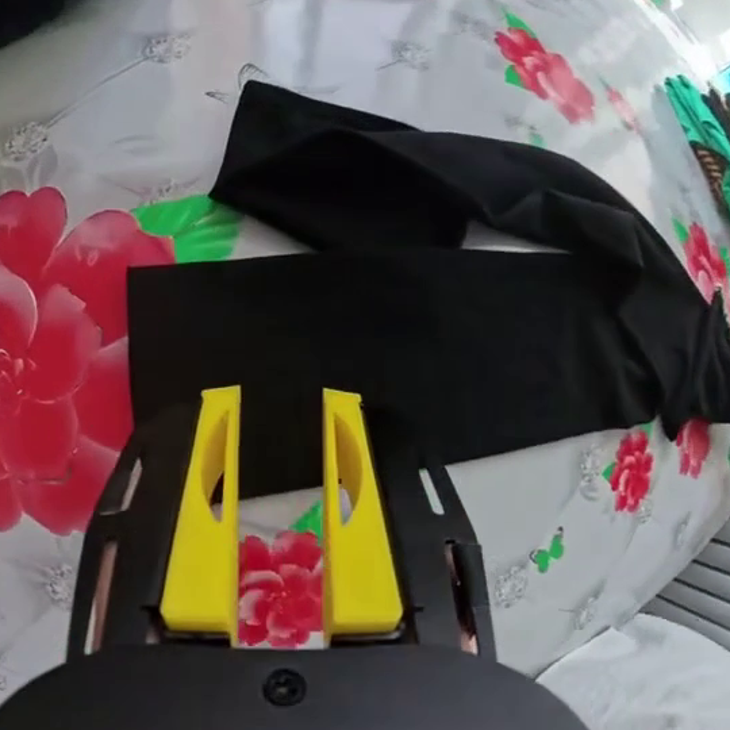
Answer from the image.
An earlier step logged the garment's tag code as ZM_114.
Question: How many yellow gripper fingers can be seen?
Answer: Two yellow fingers

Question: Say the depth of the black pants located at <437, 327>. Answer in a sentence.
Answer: In camera coordinates, the black pants located at <437, 327> has a depth of 22.3 centimetres.

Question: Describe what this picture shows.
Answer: A black gripper with yellow fingers is held over a black garment lying on a shiny, flower-printed table covering.

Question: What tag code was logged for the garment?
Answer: The garment's tag code was logged as ZM_114.

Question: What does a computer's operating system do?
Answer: It manages the computer's hardware and lets other programs run on it.

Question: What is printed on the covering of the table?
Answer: Red flowers with green leaves

